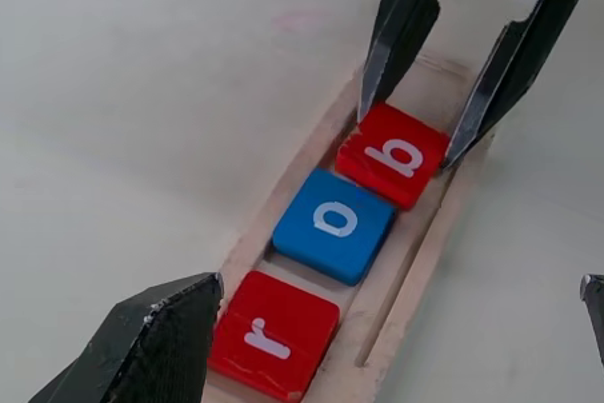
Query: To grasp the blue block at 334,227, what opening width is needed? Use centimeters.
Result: About 3 centimeters
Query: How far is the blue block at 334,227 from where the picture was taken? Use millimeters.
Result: About 166 millimeters
